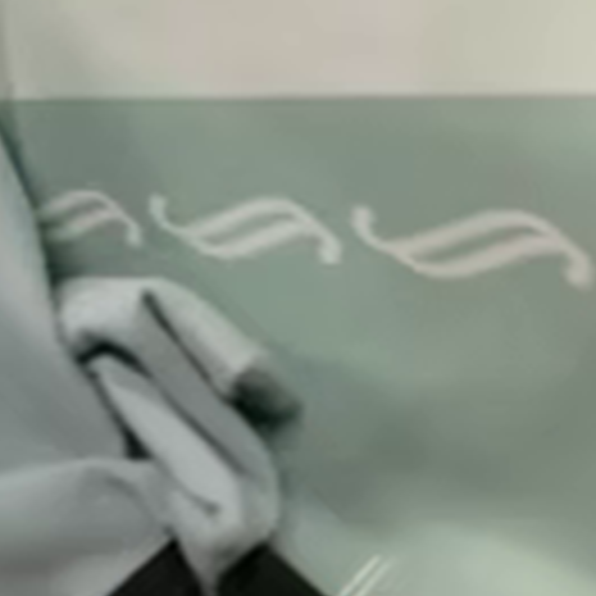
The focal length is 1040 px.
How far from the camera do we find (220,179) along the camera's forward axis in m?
0.153

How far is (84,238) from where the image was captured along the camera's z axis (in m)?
0.171

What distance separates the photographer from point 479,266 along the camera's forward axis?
0.137 meters

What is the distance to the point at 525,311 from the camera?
13.7 centimetres

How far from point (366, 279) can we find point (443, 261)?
12 millimetres

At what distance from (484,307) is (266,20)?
4.8cm

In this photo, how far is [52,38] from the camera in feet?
0.529

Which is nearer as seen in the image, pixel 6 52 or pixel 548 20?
pixel 548 20

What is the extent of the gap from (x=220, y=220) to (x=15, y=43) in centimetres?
4.5

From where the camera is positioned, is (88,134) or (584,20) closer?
(584,20)

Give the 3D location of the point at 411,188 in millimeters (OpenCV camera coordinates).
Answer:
(15, -14, 138)

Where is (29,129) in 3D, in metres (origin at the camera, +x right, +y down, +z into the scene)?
(-0.044, -0.028, 0.169)

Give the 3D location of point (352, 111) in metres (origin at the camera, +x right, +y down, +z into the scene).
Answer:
(0.007, -0.024, 0.139)

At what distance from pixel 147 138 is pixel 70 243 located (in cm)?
2.6

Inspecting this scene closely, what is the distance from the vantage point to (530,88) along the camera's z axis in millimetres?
127

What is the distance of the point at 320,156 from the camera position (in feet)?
0.469

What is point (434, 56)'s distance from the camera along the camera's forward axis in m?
0.132

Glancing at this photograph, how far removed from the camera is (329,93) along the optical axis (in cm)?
14.0

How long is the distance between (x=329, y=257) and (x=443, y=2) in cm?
3.7
